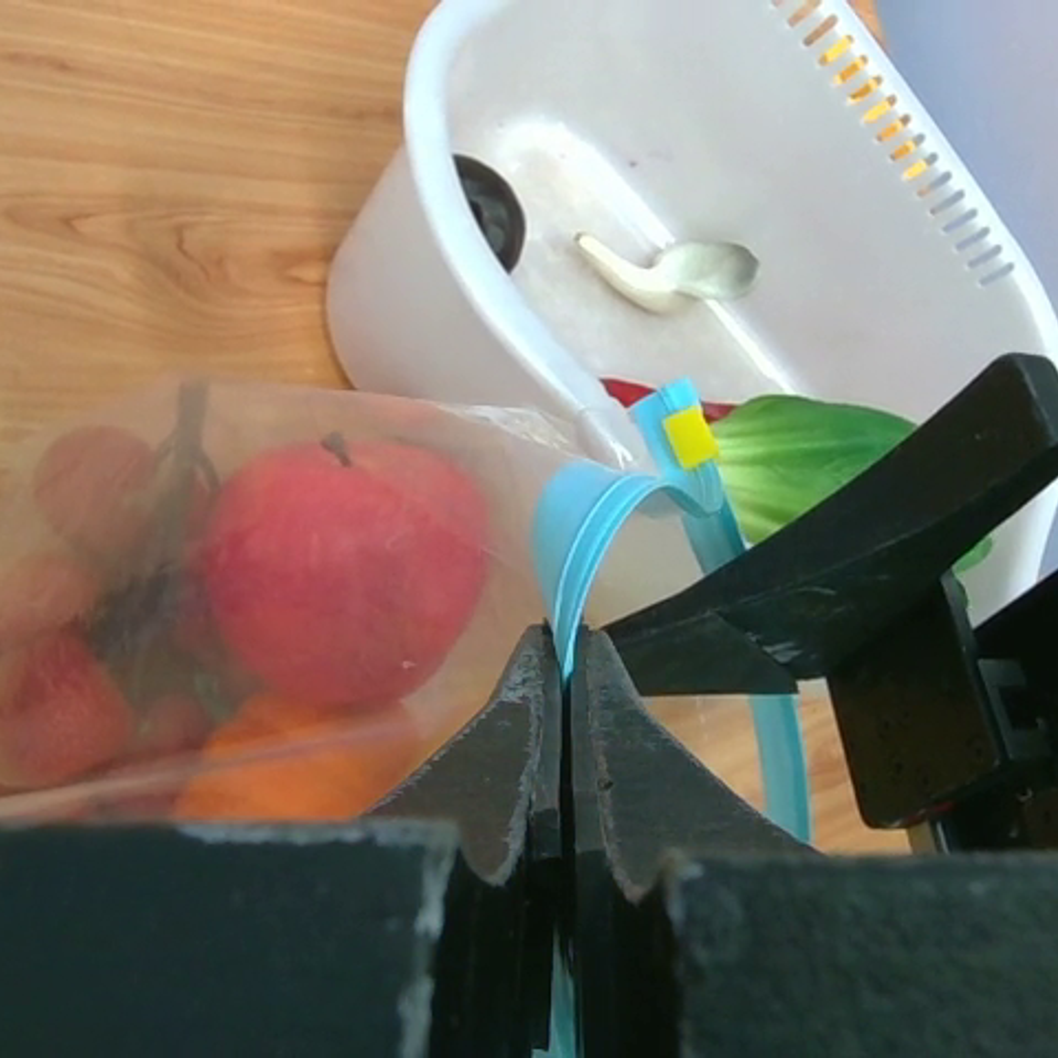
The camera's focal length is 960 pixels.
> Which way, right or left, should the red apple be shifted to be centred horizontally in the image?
right
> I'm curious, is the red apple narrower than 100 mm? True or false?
true
